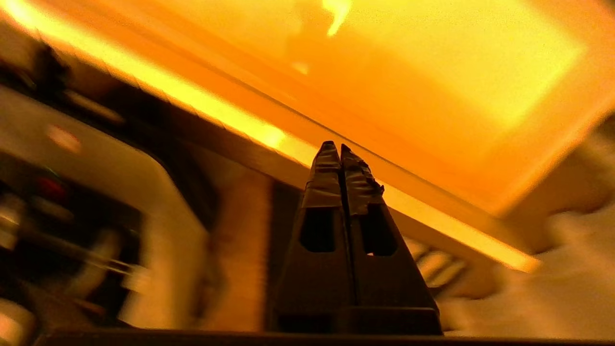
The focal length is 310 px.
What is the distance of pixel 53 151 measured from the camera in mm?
402

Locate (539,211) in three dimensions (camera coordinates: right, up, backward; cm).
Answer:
(55.3, -8.8, -73.3)

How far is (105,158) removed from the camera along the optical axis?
40.7 cm

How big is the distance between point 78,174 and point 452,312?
913 millimetres

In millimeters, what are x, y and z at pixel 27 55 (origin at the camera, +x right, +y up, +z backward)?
(-355, 150, -385)

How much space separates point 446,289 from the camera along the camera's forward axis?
2.702ft

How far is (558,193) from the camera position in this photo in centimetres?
71.2

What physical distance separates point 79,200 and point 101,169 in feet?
0.20

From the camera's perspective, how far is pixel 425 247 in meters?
0.76

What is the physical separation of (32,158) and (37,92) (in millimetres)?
87

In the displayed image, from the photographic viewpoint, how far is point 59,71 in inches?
16.74

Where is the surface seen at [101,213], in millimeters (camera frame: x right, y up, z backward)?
(-297, -55, -438)

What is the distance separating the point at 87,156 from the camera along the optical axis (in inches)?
15.96

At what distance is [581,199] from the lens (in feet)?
2.31

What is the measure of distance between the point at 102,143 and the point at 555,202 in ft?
3.00

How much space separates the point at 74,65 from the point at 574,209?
1.02 meters

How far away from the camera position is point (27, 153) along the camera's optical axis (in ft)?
1.32

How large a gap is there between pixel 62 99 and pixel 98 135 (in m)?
0.08
